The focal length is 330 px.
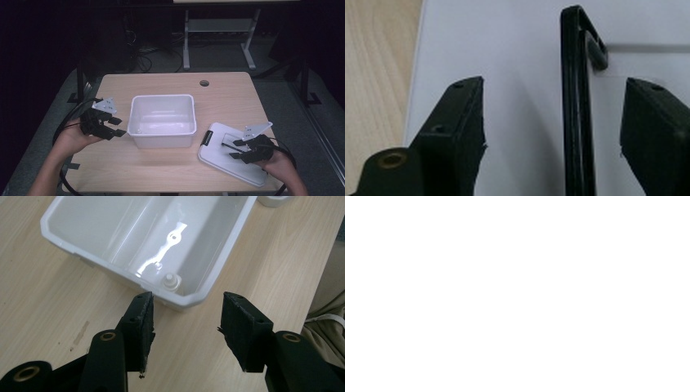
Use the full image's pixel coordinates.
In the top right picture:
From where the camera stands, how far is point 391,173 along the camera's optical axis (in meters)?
0.07

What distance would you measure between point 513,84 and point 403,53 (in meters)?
0.07

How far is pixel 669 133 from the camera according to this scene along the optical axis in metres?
0.08

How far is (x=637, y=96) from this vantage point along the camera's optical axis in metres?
0.09

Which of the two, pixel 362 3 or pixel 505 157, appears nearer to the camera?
pixel 505 157

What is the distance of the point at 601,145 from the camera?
144 millimetres

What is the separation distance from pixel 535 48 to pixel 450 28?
4.3cm

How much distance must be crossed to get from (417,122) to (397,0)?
93 millimetres

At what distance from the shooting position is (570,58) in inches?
3.67

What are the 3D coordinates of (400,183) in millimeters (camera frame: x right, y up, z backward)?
(-23, -17, -66)

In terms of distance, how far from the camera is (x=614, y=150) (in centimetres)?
14.3

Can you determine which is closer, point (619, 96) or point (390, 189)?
point (390, 189)

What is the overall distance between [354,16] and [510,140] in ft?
0.41

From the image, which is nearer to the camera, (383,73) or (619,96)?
(619,96)

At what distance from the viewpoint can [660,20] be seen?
6.27 inches

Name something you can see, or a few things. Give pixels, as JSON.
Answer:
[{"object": "lid", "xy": [595, 85]}]

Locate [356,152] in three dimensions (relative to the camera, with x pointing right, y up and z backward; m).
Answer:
(-0.083, -0.028, -0.173)

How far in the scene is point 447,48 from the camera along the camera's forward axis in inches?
6.22
